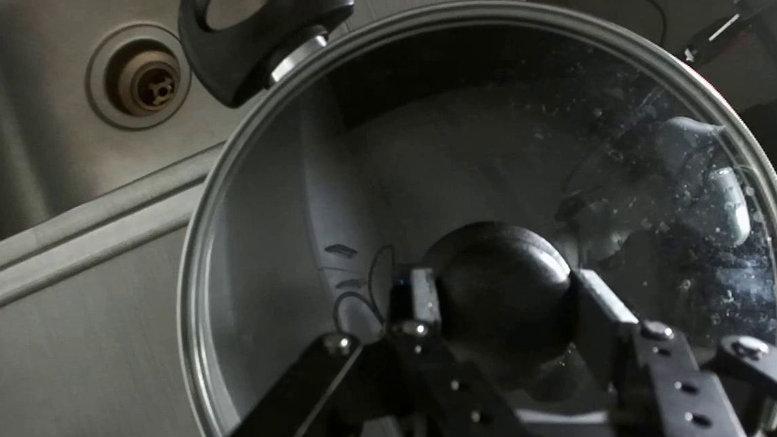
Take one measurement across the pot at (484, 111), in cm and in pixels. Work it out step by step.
Physical span ≈ 24.2 cm
Edge pixels: (190, 224), (755, 141)
Span in pixels = sqrt((755 - 190)^2 + (224 - 141)^2) = 571 px
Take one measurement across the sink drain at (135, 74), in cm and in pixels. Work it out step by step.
Physical span ≈ 11.3 cm
Edge pixels: (118, 32), (156, 124)
Span in pixels = sqrt((156 - 118)^2 + (124 - 32)^2) = 100 px
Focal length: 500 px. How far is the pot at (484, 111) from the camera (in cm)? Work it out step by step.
Distance = focal length * physical span / span in pixels = 500 * 24.2 / 571 = 21.2 cm
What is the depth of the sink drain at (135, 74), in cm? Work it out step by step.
Distance = focal length * physical span / span in pixels = 500 * 11.3 / 100 = 56.5 cm
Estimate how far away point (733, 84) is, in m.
0.42
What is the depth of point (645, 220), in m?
0.22
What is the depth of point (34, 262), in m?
0.34
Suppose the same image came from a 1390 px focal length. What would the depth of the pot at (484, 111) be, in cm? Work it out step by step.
Distance = focal length * physical span / span in pixels = 1390 * 24.2 / 571 = 58.9 cm
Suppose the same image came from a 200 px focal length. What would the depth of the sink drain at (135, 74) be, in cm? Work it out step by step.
Distance = focal length * physical span / span in pixels = 200 * 11.3 / 100 = 22.6 cm
